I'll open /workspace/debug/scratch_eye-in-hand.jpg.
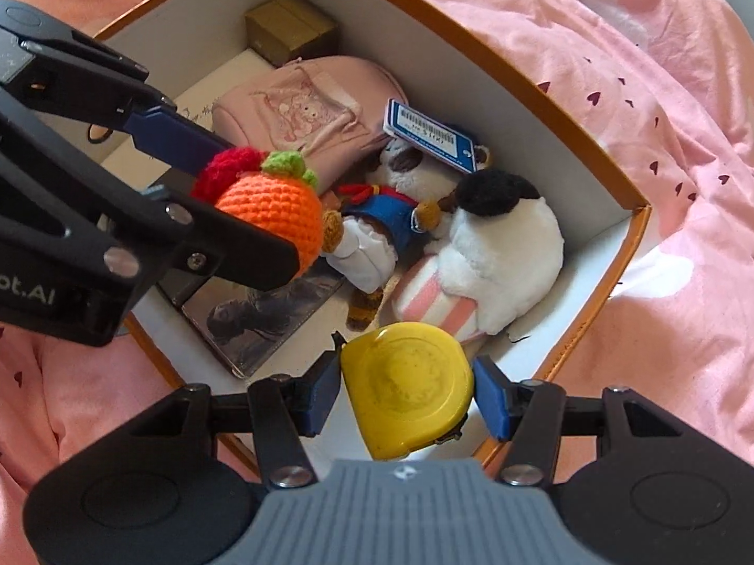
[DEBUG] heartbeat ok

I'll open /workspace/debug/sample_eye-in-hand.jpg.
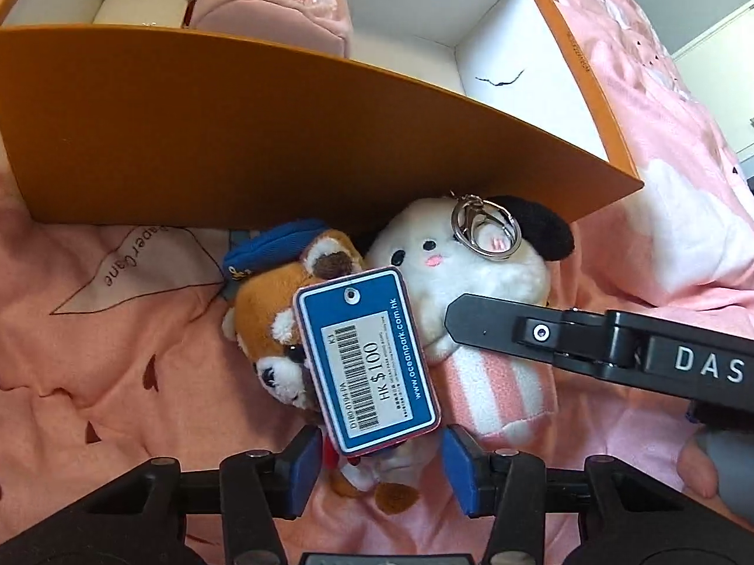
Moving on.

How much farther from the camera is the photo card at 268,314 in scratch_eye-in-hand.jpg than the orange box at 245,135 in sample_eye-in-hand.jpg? 3.2 in.
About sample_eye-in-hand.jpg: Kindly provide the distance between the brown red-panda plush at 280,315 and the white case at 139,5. 8.4 in.
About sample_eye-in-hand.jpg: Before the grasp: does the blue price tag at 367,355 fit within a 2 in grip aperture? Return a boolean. True
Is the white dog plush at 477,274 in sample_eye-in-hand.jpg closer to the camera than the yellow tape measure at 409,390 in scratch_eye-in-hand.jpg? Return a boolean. False
